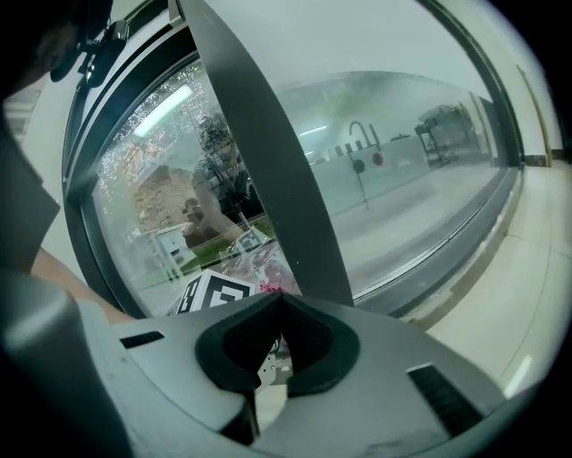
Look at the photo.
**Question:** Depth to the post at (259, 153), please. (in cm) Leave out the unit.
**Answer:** 11.9

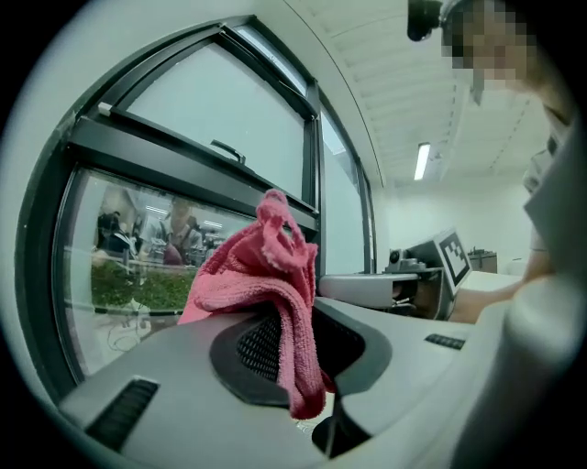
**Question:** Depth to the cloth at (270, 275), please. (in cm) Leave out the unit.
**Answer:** 8.8

